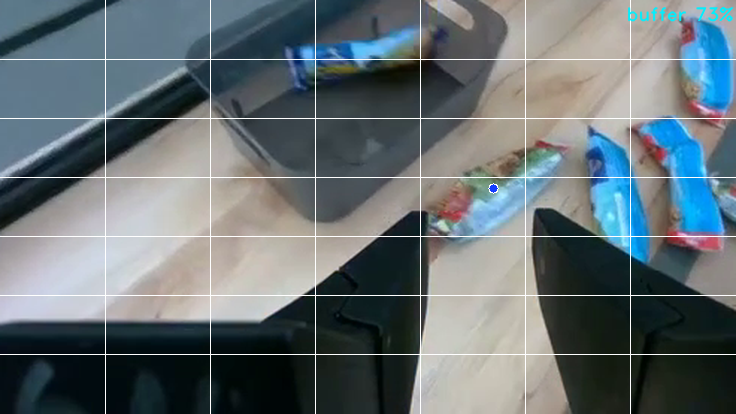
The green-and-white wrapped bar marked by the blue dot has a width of four centimetres.
